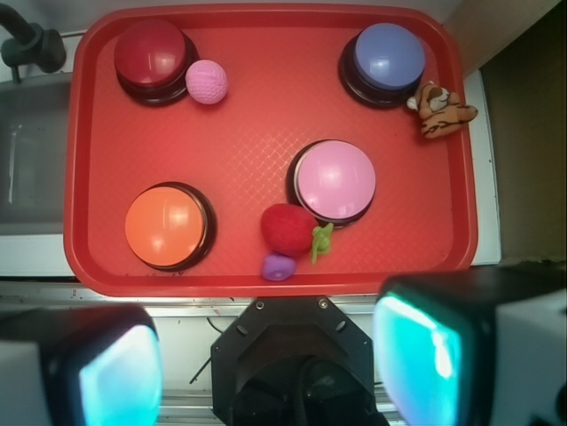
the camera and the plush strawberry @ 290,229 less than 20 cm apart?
no
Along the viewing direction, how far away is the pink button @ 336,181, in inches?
approx. 10.3 in
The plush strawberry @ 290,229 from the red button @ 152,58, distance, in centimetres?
approx. 20.5 cm
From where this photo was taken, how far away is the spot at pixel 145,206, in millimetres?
approx. 259 mm
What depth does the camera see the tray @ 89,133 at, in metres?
approx. 0.290 m
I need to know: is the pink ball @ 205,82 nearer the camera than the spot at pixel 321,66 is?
yes
